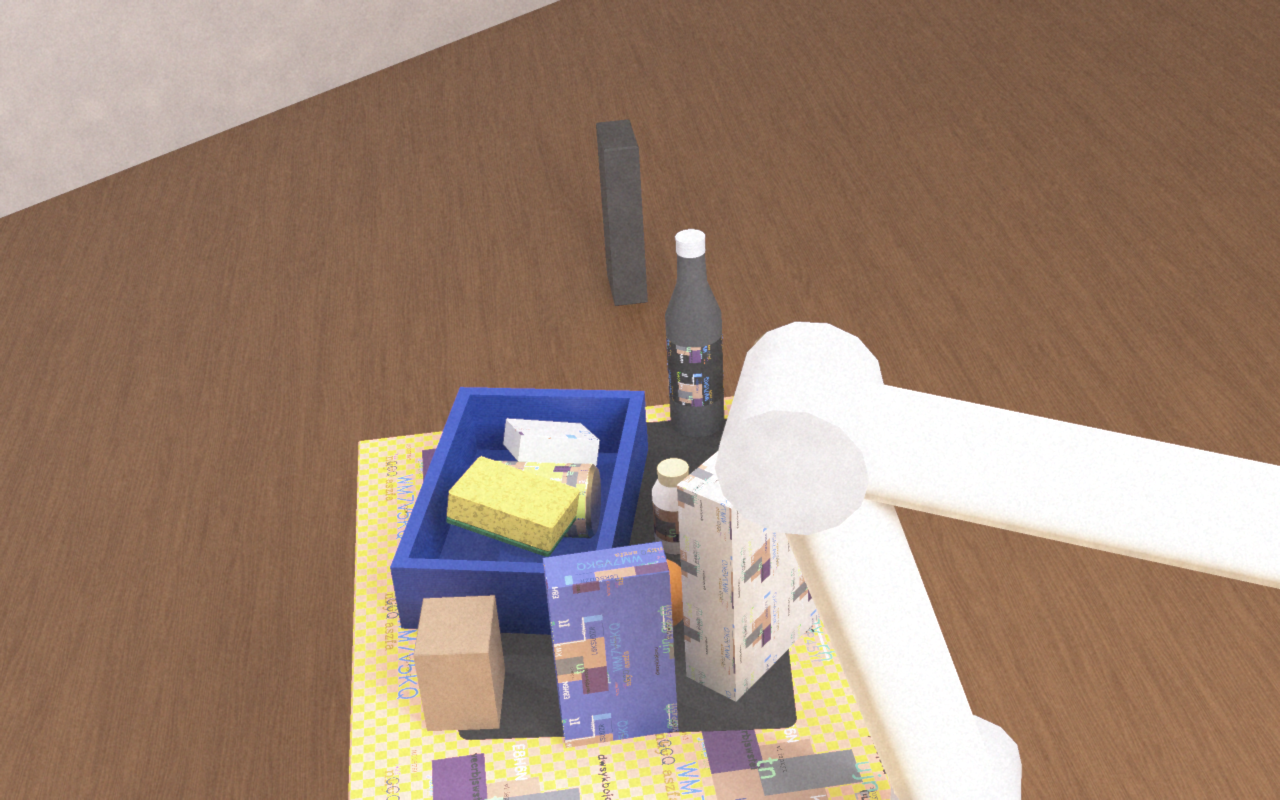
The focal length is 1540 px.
camera-to-box at (x=460, y=663) distance (feet): 4
the sponge at (x=513, y=506) vs pixel (x=860, y=433) farther: sponge at (x=513, y=506)
camera range gap pixel (x=39, y=786) over pixel (x=708, y=320) (feet): 3
pixel (x=641, y=694) distance from viewpoint (feet): 4
